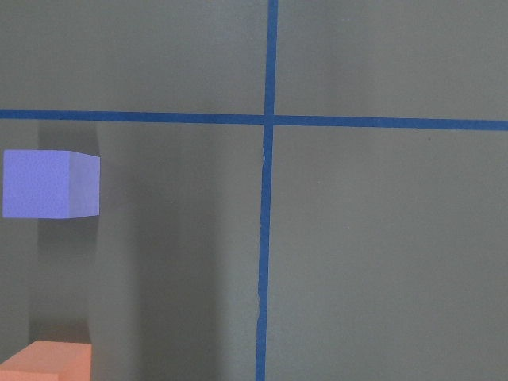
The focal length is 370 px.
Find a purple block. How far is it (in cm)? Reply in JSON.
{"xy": [49, 184], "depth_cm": 32.4}
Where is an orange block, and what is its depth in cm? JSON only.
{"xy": [48, 362], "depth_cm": 34.4}
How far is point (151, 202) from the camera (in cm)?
38.3
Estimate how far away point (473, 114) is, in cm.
37.3
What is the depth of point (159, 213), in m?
0.38
